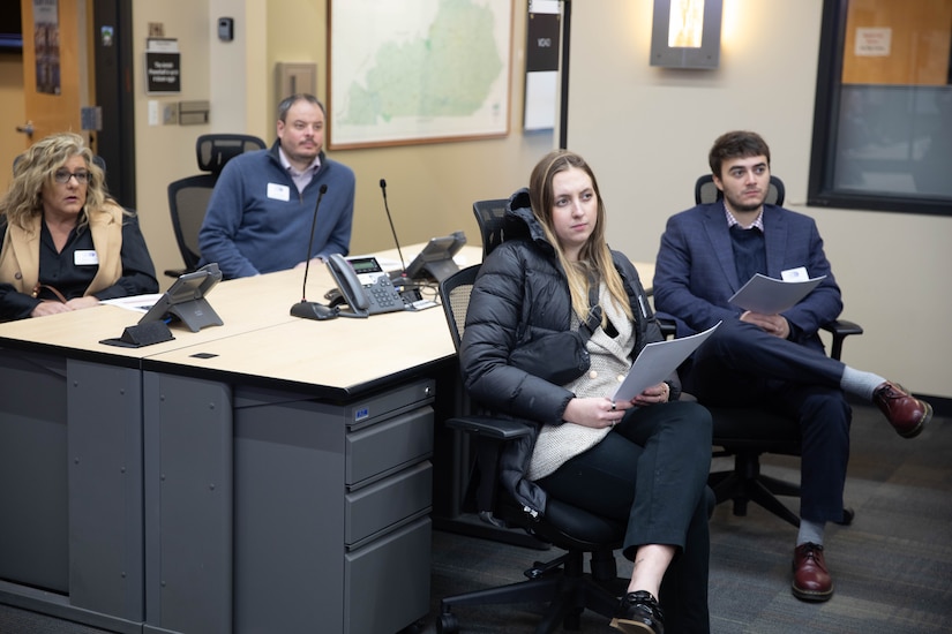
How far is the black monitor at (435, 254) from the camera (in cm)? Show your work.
Opposite edges: (462, 231), (419, 280)
Actual size across the view ≈ 23.3 cm
Size in pixels = √((462 − 419)² + (280 − 231)²) = 65 px
Focal length ≈ 1170 px
Distance from the camera = focal length × actual size ÷ size in pixels = 1170 × 23.3 ÷ 65 = 419.4 cm
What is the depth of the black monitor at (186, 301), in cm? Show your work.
Opposite edges: (138, 322), (223, 322)
Actual size across the view ≈ 23.2 cm
Size in pixels = 223 − 138 = 85 px
Distance from the camera = focal length × actual size ÷ size in pixels = 1170 × 23.2 ÷ 85 = 319.3 cm
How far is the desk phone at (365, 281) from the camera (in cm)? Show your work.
Opposite edges: (336, 253), (367, 316)
Actual size across the view ≈ 21.6 cm
Size in pixels = √((367 − 336)² + (316 − 253)²) = 70 px
Distance from the camera = focal length × actual size ÷ size in pixels = 1170 × 21.6 ÷ 70 = 361.0 cm
